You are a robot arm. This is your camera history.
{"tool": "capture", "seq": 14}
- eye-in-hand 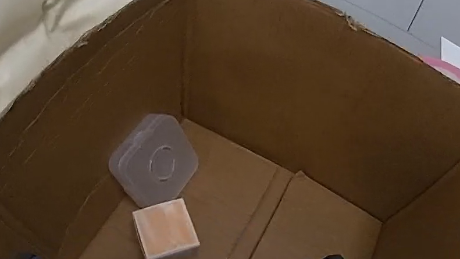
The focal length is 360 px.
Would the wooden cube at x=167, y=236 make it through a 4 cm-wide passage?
No.
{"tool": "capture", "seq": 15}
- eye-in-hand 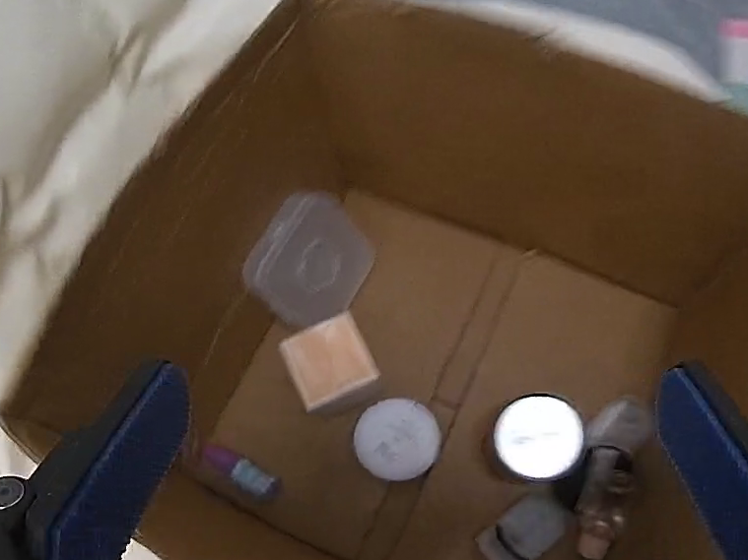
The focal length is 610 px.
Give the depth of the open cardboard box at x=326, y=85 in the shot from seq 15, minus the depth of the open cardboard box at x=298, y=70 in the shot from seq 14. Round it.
10 cm.
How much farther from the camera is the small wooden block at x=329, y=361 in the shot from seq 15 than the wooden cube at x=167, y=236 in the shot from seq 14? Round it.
6 cm.
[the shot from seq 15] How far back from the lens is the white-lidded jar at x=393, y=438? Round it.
Approximately 38 cm.
